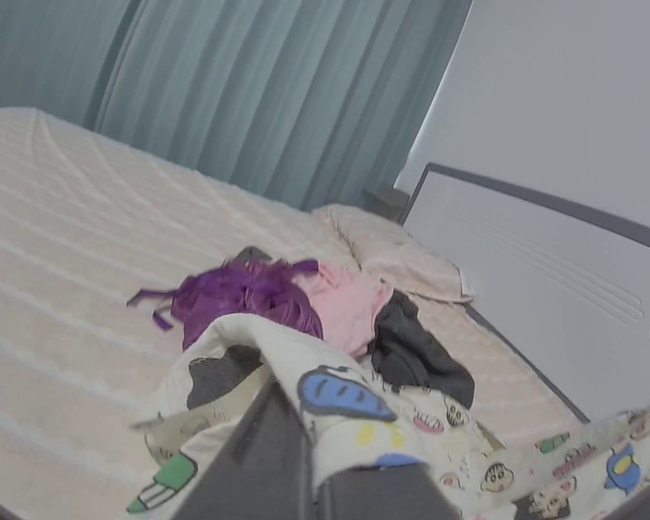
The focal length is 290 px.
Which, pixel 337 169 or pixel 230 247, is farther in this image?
pixel 337 169

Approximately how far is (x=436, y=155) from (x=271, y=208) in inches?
35.49

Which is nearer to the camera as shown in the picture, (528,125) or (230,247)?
(230,247)

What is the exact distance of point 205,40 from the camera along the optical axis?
1.144m

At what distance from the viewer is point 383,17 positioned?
1.278 m

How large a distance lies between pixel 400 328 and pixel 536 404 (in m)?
0.426

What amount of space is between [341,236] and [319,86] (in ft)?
2.827

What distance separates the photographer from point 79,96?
1.097m

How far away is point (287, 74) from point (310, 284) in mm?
1300

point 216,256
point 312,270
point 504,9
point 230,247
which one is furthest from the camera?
point 504,9

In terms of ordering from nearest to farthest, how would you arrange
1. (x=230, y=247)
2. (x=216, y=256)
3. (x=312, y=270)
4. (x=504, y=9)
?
(x=312, y=270), (x=216, y=256), (x=230, y=247), (x=504, y=9)

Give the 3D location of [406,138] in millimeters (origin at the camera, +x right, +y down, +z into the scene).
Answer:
(506, -719, 1636)

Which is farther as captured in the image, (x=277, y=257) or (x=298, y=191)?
(x=298, y=191)

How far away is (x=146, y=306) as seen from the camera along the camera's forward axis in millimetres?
380

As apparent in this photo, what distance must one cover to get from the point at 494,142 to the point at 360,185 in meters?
0.872

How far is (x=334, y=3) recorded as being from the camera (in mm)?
1167

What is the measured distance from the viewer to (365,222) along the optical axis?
1186mm

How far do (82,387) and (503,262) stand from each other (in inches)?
40.29

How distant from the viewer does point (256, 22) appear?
45.51 inches

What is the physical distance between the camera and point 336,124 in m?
1.503

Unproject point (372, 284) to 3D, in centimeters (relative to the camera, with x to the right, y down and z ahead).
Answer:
(9.3, 4.9, 57.6)

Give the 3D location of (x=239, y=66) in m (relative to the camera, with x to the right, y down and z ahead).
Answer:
(-0.436, -0.969, 1.240)

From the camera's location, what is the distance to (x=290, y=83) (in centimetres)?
133.0
